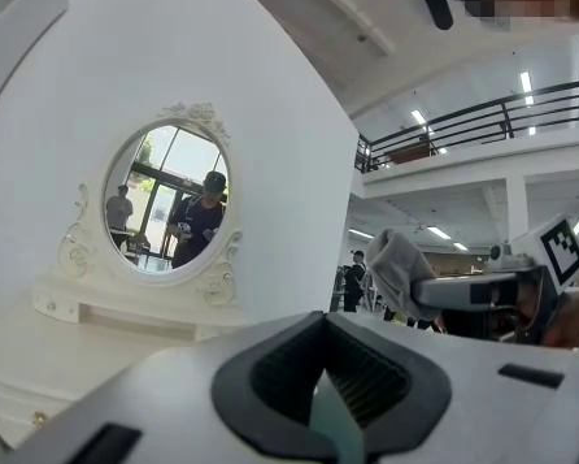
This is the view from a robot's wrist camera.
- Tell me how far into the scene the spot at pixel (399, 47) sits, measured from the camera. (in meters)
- About 3.049 m.
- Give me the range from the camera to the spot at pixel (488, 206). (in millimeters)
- About 2202 mm.
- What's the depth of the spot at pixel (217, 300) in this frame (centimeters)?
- About 74.6 cm.
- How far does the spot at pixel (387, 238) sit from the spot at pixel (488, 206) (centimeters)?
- About 374.2 cm.
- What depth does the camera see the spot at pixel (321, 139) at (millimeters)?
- About 1024 mm.
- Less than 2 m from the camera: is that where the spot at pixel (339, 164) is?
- Yes.
